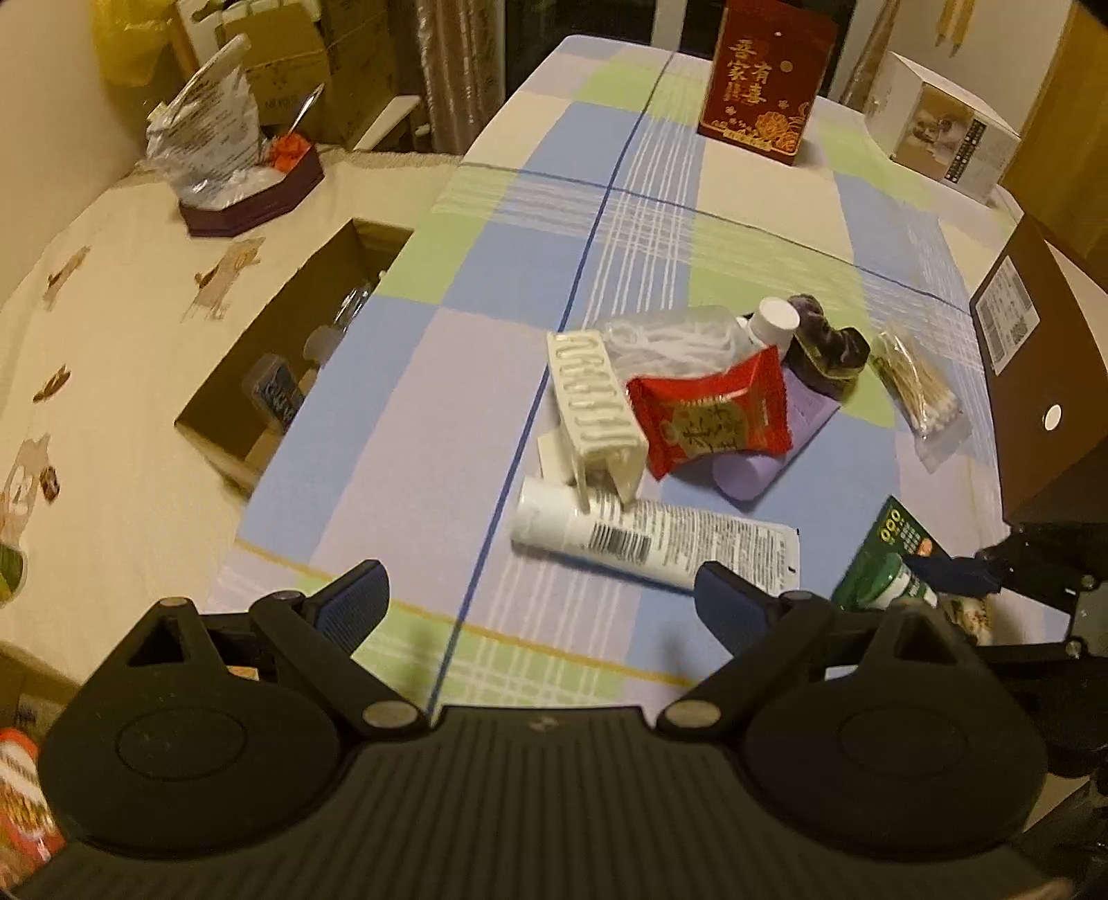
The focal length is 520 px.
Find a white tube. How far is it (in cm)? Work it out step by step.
Position in the image: (656, 542)
Edge pixels: (650, 579), (665, 504)
Size in the image = √((665 − 650)² + (579 − 504)²) = 76 px
Actual size ≈ 3.3 cm
Distance from the camera = focal length × actual size / size in the image = 520 × 3.3 / 76 = 22.6 cm
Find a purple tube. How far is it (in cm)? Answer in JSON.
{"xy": [740, 476], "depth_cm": 22.8}
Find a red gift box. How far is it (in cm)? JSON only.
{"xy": [771, 48], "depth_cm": 33.4}
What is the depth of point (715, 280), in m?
0.33
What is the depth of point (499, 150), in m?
0.40
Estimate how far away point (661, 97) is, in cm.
48.9
